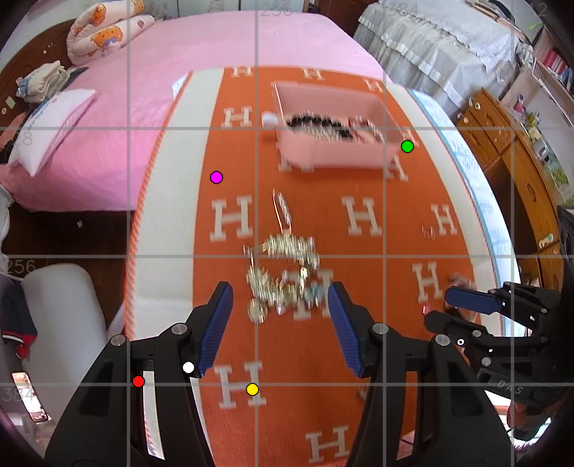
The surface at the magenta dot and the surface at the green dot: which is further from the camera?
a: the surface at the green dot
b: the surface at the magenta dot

a

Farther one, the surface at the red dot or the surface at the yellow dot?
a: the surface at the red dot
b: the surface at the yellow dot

b

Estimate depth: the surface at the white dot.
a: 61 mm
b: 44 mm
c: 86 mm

a

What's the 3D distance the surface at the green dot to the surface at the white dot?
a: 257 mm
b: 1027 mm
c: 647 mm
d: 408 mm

d

